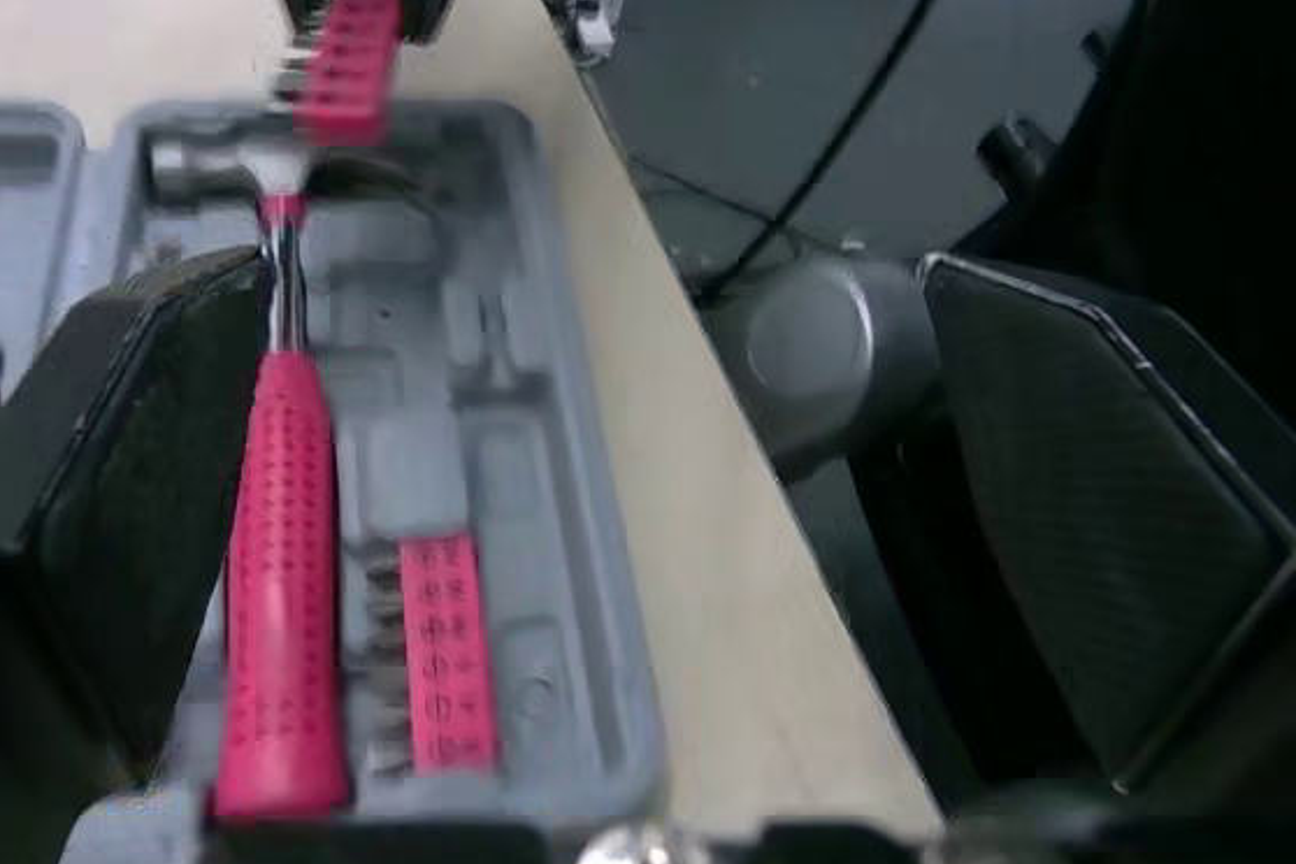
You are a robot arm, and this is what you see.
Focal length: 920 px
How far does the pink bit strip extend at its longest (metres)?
0.045
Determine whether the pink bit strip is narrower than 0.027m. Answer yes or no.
Yes.
